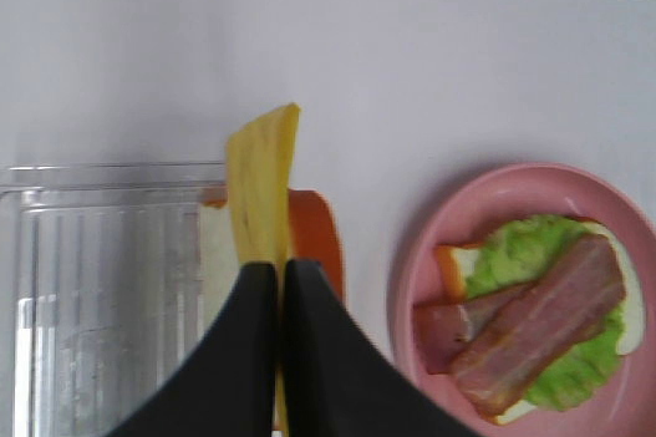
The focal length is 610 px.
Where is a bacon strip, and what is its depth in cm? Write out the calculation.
Position in the image: (550, 318)
Opposite edges: (517, 298), (566, 350)
Apparent size = sqrt((566 - 517)^2 + (350 - 298)^2) = 71 px
True size: about 4.4 cm
Distance = focal length * true size / apparent size = 610 * 4.4 / 71 = 37.8 cm
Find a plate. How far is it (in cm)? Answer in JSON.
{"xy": [615, 432], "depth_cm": 40.3}
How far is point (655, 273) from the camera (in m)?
0.42
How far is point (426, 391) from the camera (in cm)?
36.4
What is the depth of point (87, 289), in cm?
34.0
